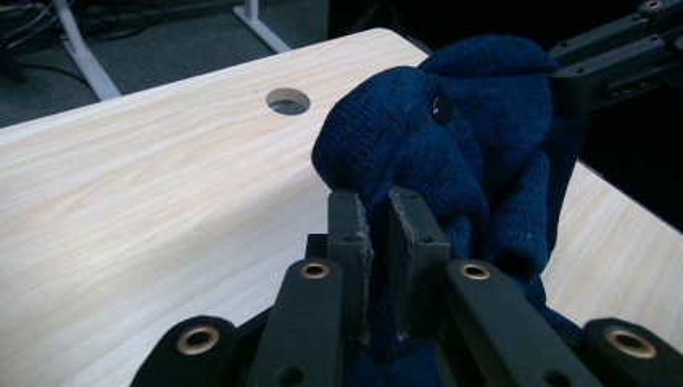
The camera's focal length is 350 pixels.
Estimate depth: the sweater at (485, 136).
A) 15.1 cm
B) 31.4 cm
A
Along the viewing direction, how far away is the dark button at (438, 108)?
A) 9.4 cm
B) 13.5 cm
B
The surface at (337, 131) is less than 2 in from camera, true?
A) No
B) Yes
A
